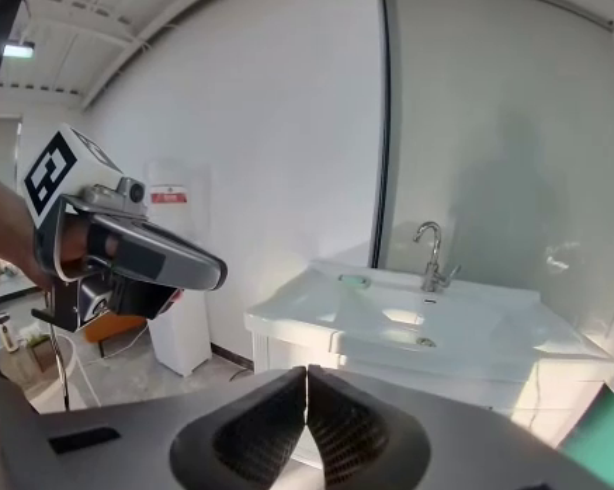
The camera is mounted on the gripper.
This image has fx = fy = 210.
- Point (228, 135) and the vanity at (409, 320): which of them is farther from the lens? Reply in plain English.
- Point (228, 135) is further.
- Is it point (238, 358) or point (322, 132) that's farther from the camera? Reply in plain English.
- Point (238, 358), it's more distant.
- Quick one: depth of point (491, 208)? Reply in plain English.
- It's 72.8 cm away.
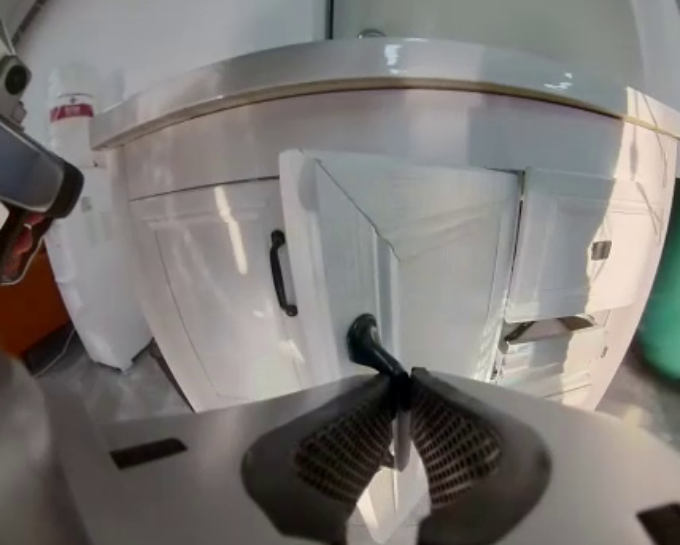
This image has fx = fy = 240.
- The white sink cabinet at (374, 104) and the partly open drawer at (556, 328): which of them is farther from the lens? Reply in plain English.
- The partly open drawer is further.
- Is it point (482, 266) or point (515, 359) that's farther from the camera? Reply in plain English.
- Point (515, 359), it's more distant.
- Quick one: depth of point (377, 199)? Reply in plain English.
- It's 23.9 cm away.
